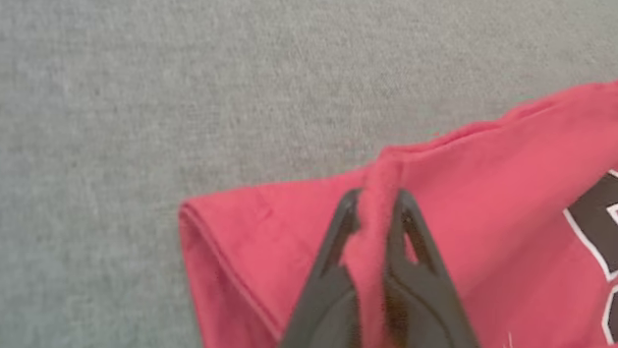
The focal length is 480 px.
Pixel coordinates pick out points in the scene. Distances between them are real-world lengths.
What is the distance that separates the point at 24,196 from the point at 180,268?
4.0cm

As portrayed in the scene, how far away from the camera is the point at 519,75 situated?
0.731ft

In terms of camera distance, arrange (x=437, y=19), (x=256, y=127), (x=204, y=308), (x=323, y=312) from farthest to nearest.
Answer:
(x=437, y=19) > (x=256, y=127) > (x=204, y=308) > (x=323, y=312)

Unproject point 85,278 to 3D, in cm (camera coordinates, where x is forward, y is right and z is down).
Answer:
(11.9, -5.1, 2.4)

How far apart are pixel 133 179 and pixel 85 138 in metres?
0.017

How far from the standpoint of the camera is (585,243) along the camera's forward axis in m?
0.178

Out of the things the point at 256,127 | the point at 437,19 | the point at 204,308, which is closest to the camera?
the point at 204,308

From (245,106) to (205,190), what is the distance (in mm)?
33

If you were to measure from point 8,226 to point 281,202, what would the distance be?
63 millimetres

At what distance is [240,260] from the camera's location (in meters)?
0.119

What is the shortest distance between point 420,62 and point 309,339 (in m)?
0.155

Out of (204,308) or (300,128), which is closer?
(204,308)

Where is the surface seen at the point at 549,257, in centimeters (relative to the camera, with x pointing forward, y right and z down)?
(17.0, 9.0, 3.2)

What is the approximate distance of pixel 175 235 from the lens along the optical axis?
5.14 inches

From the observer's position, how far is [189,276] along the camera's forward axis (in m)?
0.126

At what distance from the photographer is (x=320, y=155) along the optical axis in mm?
158

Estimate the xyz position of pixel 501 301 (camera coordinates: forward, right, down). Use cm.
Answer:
(15.5, 6.5, 4.3)

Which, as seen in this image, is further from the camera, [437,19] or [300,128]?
[437,19]

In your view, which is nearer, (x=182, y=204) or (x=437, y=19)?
(x=182, y=204)

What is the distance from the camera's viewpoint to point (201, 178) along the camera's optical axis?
0.459 feet

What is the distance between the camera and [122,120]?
5.53 inches

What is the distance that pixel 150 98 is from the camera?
0.147 metres

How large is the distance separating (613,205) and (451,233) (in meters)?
0.106
